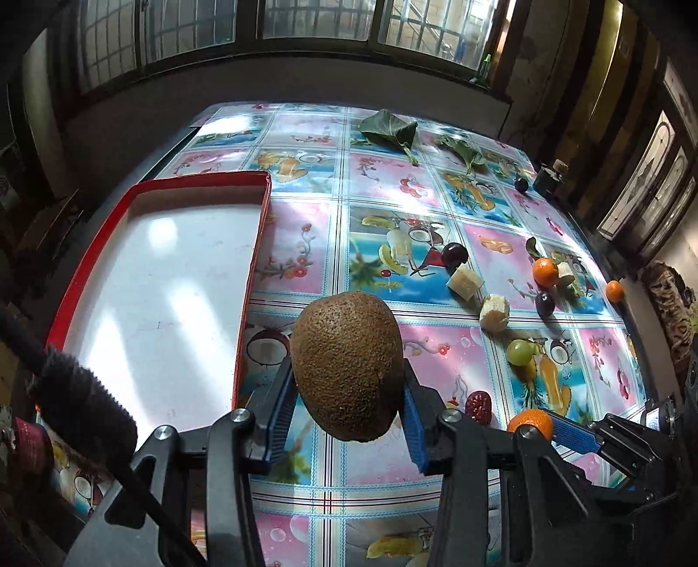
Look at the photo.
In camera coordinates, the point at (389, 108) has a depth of 1.084 m.
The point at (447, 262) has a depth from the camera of 0.254 m.
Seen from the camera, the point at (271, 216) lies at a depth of 0.280 m.
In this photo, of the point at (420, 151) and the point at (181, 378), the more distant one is the point at (420, 151).
